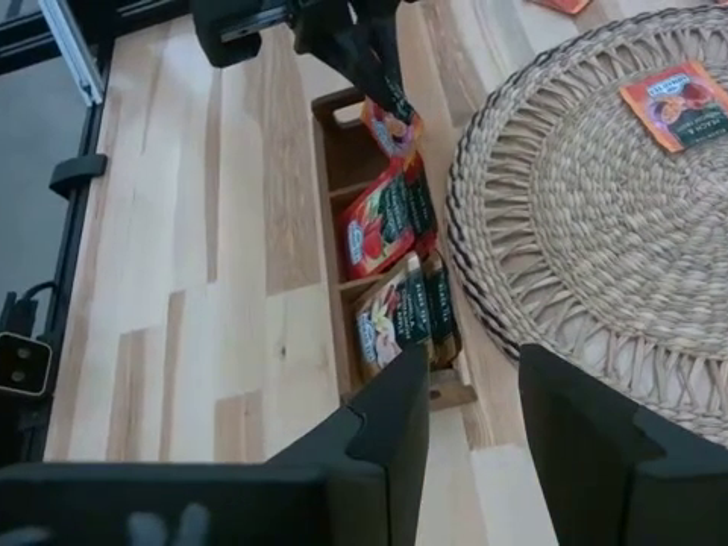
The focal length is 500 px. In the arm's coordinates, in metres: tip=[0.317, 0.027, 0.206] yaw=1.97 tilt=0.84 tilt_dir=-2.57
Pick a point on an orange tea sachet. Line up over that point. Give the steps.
Orange tea sachet: pixel (680, 103)
Where the gripper would land: (514, 466)
Gap right in the picture ≈ 0.148 m
Gap up in the picture ≈ 0.260 m
Picture right, in the arm's axes = (cos(yaw), sin(yaw)) = (cos(1.97), sin(1.97)) = (-0.389, 0.921)
Picture up, in the arm's axes = (-sin(yaw), cos(yaw)) = (-0.921, -0.389)
Move = gap right * picture right + gap up * picture up = 0.148 * (-0.389, 0.921) + 0.260 * (-0.921, -0.389) = (-0.297, 0.035) m
New position = tip + move = (0.317, 0.027) + (-0.297, 0.035) = (0.020, 0.062) m
Length of the move = sqrt((-0.297)^2 + 0.035^2) = 0.299 m
Already lined up (within 0.02 m)? 0.299 >= 0.02, so no
